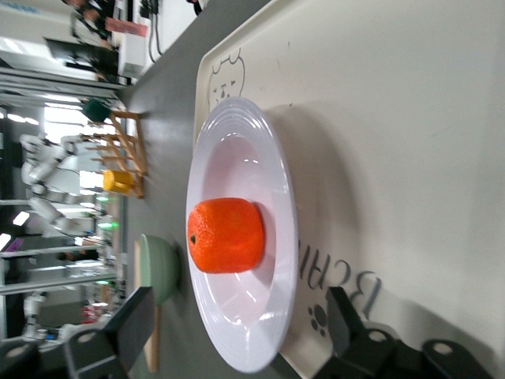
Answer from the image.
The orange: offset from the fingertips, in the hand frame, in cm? left: 1.0 / up: 1.7 / forward: 7.2
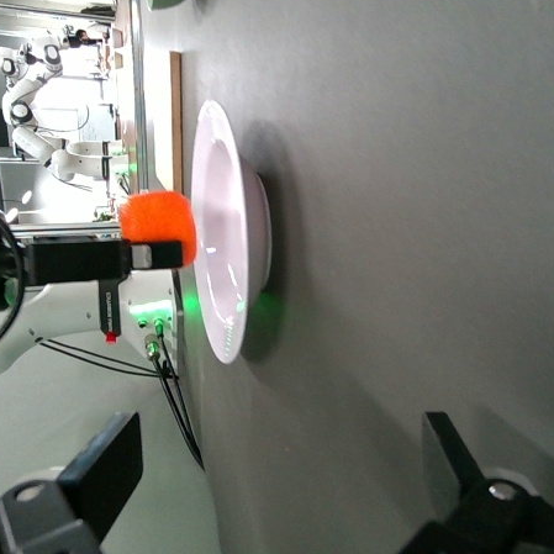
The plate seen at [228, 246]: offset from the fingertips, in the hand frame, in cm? left: 5.4 / up: 4.0 / forward: 27.9
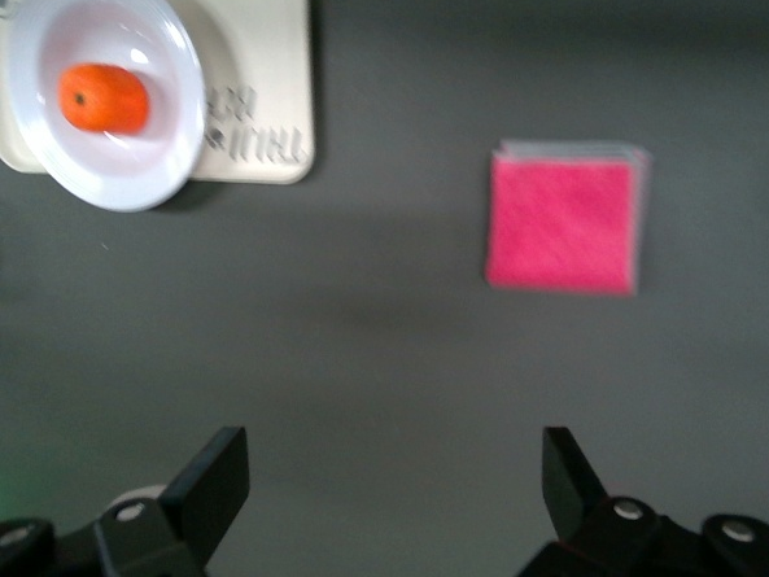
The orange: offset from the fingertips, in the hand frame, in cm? left: 26.7 / up: 17.7 / forward: 30.6
